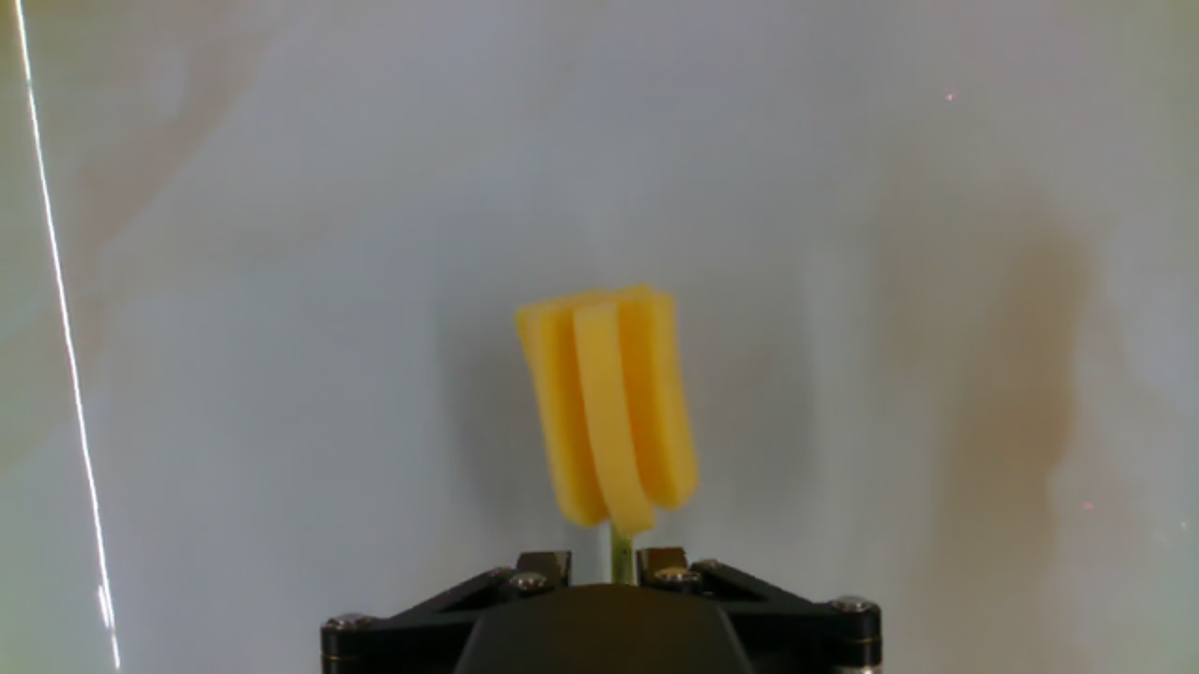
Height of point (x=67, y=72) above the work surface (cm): 0.0
